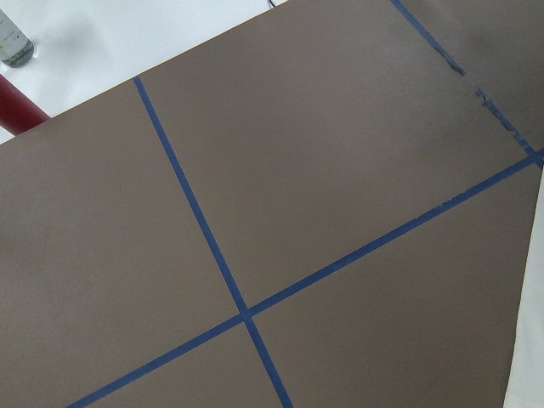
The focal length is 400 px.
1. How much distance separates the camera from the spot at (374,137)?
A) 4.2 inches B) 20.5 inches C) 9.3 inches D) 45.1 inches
B
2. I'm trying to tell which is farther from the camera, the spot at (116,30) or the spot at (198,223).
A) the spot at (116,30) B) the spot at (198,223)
A
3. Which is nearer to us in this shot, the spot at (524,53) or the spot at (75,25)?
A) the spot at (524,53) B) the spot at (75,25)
A
